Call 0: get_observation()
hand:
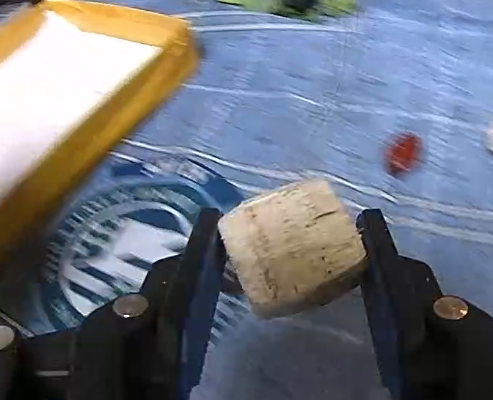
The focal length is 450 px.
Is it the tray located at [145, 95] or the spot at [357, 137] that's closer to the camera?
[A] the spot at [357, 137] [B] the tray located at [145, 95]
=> A
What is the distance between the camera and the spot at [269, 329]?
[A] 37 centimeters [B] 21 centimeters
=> B
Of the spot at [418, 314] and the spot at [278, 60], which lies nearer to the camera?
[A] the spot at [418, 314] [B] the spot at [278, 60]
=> A
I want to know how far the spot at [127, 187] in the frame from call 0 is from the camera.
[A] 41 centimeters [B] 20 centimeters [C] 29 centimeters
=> C
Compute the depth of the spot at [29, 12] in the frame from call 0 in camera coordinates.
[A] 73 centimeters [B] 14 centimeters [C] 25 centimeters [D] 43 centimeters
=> D
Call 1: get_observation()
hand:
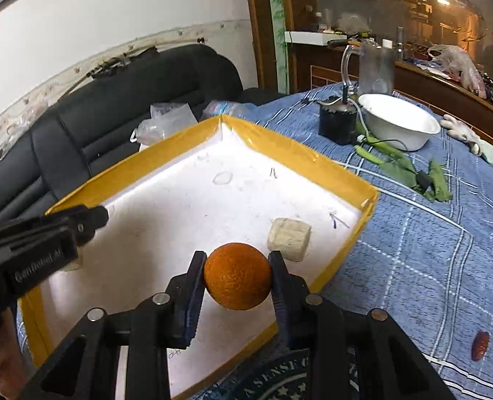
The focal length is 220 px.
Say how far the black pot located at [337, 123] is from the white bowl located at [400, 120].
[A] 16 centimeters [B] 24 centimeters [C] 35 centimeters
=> A
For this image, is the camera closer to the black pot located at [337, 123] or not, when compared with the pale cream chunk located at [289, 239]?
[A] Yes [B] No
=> B
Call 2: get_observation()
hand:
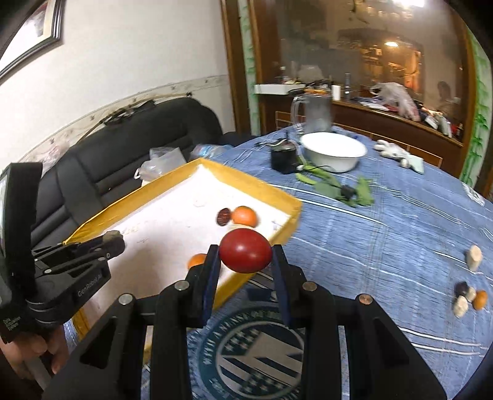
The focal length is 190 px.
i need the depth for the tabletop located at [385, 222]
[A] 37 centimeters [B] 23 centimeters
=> B
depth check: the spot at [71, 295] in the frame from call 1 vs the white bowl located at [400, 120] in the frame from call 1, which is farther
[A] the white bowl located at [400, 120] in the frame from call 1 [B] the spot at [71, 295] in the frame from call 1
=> A
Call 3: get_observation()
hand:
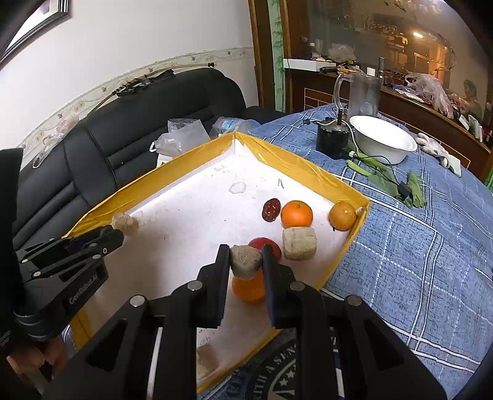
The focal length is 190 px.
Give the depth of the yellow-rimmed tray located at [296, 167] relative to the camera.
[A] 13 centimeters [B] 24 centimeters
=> B
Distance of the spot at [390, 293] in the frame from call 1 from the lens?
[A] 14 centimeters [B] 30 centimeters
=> A
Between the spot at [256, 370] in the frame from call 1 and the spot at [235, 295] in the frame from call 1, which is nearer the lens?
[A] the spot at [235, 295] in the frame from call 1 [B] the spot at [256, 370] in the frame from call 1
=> A
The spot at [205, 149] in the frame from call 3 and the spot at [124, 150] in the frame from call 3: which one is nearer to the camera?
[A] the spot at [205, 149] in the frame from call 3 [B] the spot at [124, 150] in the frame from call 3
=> A
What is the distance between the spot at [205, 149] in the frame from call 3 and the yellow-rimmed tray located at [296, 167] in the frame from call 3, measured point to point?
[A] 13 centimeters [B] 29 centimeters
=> A
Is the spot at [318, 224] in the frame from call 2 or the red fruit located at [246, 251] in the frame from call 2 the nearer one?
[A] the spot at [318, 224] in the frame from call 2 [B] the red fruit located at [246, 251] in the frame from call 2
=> B
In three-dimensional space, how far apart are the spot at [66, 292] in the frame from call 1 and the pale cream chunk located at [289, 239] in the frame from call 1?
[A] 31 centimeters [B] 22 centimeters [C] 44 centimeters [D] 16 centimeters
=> B
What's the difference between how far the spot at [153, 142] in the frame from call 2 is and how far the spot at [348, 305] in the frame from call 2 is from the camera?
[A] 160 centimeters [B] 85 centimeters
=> B
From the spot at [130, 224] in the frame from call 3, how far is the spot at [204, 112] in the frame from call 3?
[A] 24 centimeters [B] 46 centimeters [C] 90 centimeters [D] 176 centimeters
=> C
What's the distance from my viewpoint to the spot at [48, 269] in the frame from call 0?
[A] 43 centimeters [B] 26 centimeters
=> B
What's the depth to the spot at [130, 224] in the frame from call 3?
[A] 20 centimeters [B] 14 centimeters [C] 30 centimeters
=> A
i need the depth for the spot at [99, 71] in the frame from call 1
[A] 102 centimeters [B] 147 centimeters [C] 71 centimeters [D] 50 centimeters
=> C
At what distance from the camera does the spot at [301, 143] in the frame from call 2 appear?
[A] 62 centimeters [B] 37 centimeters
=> B
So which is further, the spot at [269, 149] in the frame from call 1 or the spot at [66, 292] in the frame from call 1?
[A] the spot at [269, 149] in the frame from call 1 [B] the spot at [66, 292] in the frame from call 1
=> A
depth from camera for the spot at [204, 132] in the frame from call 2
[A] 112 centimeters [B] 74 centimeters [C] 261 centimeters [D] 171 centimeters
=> A
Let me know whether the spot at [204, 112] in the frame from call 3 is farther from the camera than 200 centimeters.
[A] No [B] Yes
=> A
